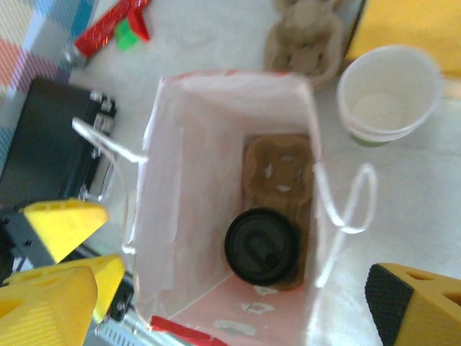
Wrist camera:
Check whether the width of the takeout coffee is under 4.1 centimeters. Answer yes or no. No
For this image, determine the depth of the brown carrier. 44.1 centimeters
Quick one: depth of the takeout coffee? 32.2 centimeters
